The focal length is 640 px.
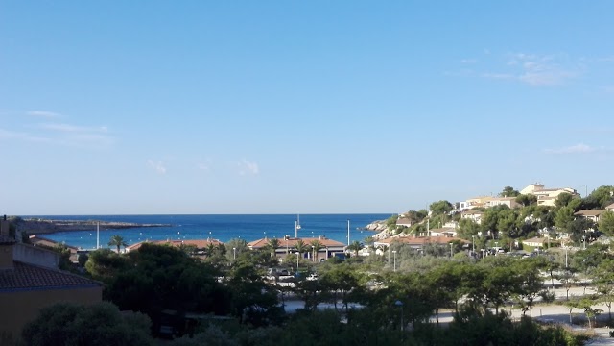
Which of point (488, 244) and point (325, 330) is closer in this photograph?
point (325, 330)

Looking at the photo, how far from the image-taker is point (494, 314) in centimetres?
1159

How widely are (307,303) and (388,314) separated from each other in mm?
12795

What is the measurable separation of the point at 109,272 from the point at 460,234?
5086 centimetres

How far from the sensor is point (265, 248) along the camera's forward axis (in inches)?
2628

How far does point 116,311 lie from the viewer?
37.2ft

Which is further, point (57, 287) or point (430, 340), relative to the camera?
point (57, 287)

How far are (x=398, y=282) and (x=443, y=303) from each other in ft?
6.99

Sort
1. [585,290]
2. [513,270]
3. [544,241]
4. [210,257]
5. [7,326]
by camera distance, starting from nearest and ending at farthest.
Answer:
[7,326], [513,270], [585,290], [210,257], [544,241]

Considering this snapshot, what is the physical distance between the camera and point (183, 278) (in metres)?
21.7

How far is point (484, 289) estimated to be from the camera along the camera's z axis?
2730 cm

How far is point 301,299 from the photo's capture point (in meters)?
33.8

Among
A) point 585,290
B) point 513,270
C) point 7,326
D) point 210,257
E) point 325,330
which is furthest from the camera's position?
point 210,257

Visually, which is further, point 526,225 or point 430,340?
point 526,225

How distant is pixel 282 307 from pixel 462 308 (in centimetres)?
1130

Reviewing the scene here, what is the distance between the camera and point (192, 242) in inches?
2625

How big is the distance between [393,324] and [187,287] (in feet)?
35.3

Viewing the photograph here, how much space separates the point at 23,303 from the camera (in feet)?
47.9

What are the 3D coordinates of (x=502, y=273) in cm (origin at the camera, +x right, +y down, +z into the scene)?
(832, 427, 2744)

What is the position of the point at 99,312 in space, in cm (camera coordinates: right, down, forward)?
(-355, 239, 1101)

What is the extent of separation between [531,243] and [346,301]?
4279cm

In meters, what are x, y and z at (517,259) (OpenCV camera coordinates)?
(12.64, 5.16, 38.66)

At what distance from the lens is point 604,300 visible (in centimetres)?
2909
